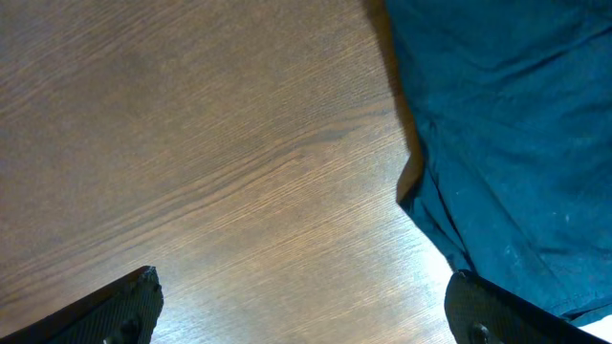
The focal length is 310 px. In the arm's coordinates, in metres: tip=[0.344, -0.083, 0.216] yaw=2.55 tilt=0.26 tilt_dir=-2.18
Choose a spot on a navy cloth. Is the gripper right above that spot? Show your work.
Navy cloth: at (504, 61)
Spot straight below the gripper: (303, 167)
Error right in the image ≈ 0.173 m
Error up in the image ≈ 0.098 m
Image right, in the arm's axes = (cos(yaw), sin(yaw)) = (cos(2.55), sin(2.55)) = (-0.830, 0.558)
Image up, in the arm's axes = (-sin(yaw), cos(yaw)) = (-0.558, -0.830)
Move = error right × image right + error up × image up = 0.173 × (-0.830, 0.558) + 0.098 × (-0.558, -0.830) = (-0.198, 0.015) m
New position = tip + move = (0.344, -0.083) + (-0.198, 0.015) = (0.146, -0.068) m
Length of the move = √((-0.198)² + 0.015²) = 0.199 m
Lined up (within 0.02 m)? 0.199 ≥ 0.02, so no
